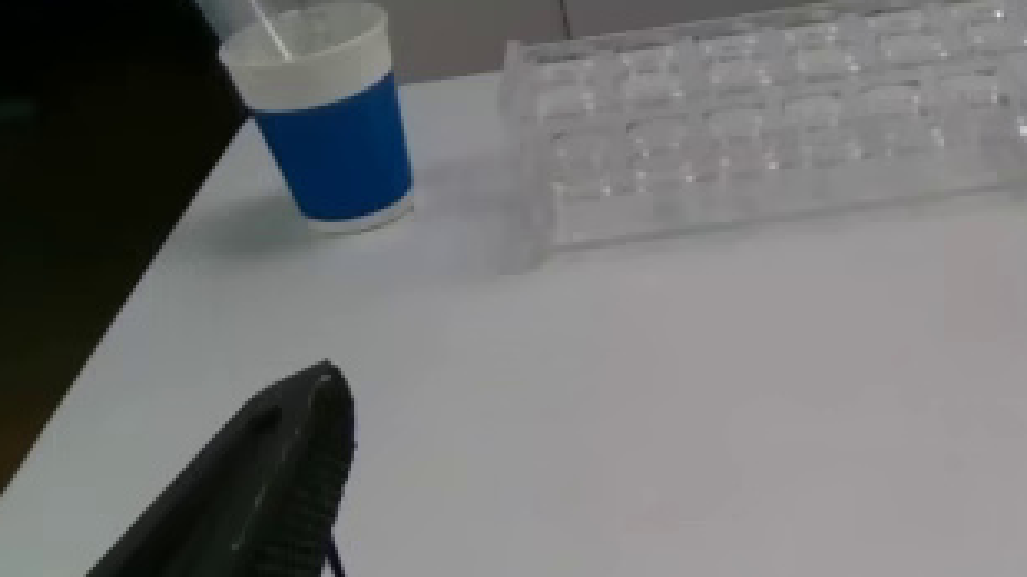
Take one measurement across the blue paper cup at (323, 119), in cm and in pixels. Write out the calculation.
Physical size ≈ 10.1 cm
Edge pixels: (298, 14), (351, 230)
Size in pixels = sqrt((351 - 298)^2 + (230 - 14)^2) = 222 px
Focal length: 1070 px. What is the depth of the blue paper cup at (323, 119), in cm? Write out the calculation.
Distance from the camera = focal length * physical size / size in pixels = 1070 * 10.1 / 222 = 48.7 cm
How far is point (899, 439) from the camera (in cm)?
36.4
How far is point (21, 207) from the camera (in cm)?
257.8
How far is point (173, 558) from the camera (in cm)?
8.7
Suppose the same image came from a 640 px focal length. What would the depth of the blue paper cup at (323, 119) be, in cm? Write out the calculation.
Distance from the camera = focal length * physical size / size in pixels = 640 * 10.1 / 222 = 29.1 cm
